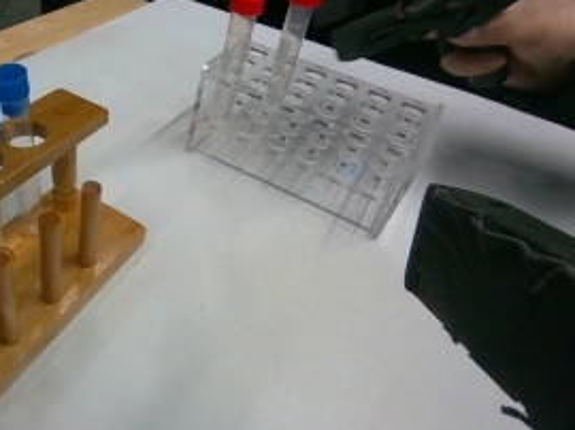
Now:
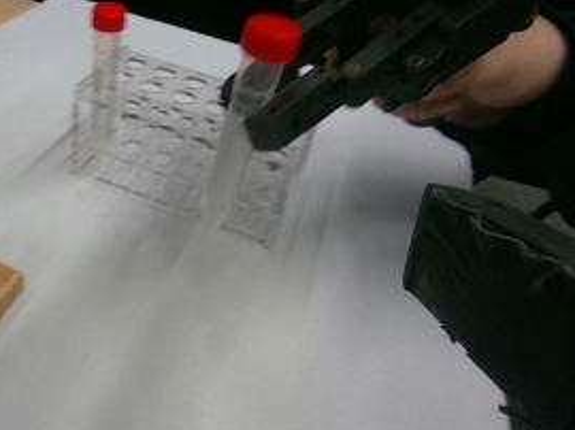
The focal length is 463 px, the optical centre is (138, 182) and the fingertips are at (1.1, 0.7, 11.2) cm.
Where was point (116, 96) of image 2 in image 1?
[239, 79]
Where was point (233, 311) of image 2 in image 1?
[341, 289]
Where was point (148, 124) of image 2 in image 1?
[266, 107]
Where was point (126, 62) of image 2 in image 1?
[248, 50]
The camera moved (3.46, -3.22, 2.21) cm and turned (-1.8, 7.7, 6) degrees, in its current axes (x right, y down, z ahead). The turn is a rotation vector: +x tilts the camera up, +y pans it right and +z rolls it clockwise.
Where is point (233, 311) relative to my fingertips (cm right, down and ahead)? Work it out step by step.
Match in image 1: (341, 289)
Lens distortion: small
Without the rotation = (341, 289) rotated by (1.8, -7.7, -6) degrees = (278, 252)
Parallax in y = 252 - 311 = -59 px
Pixels from centre = 252 - 182 = 70 px
Depth = (focal length · move down - pixels from centre · move ahead) / parallax = (463 · (-3.22) - 70 · 2.21) / (-59) = (-1490.86 - 154.7) / (-59) = -1645.56 / (-59) = 27.9 cm
Right of the camera = (x - centre x) · depth / focal length = (233 - 138) · 27.9 / 463 = 5.7 cm
Down from the camera = (y - centre y) · depth / focal length = (311 - 182) · 27.9 / 463 = 7.8 cm
From the fingertips = (right, down, depth) - fingertips = (5.7, 7.8, 27.9) - (1.1, 0.7, 11.2) = (4.6, 7.1, 16.7) cm
Between the fingers? no
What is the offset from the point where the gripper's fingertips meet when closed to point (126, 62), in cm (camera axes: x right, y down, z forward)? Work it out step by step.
Match in image 1: (248, 50)
Lens distortion: small
Without the rotation = (248, 50) rotated by (1.8, -7.7, -6) degrees = (170, 30)
Parallax in x = 170 - 126 = 44 px
Pixels from centre = 170 - 138 = 32 px
Depth = (focal length · move right - pixels from centre · move ahead) / parallax = (463 · 3.46 - 32 · 2.21) / 44 = (1601.98 - 70.72) / 44 = 1531.26 / 44 = 34.8 cm
Right of the camera = (x - centre x) · depth / focal length = (126 - 138) · 34.8 / 463 = -0.9 cm
Down from the camera = (y - centre y) · depth / focal length = (62 - 182) · 34.8 / 463 = -9.0 cm
From the fingertips = (right, down, depth) - fingertips = (-0.9, -9.0, 34.8) - (1.1, 0.7, 11.2) = (-2.0, -9.7, 23.6) cm
Between the fingers? no
